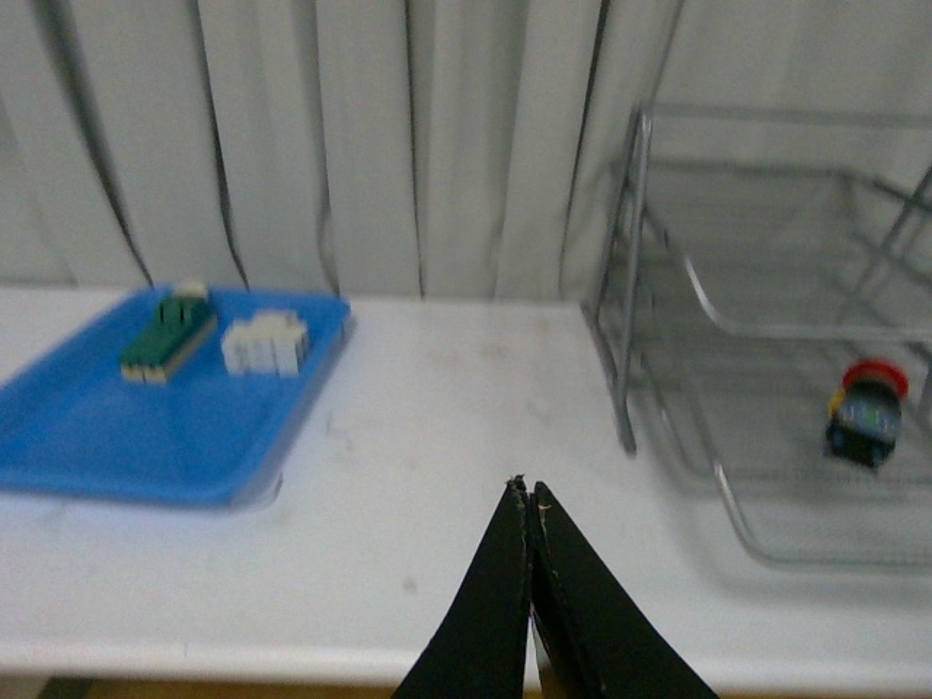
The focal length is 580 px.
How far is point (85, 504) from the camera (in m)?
0.430
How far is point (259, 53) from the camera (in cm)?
55.9
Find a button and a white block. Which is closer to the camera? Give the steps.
Button: at (867, 411), depth ≈ 34.7 cm
White block: at (264, 344), depth ≈ 55.6 cm
Compare the depths: 34.7 < 55.6
Closer: button
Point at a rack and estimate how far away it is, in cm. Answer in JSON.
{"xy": [629, 326], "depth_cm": 51.5}
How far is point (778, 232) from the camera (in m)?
0.659
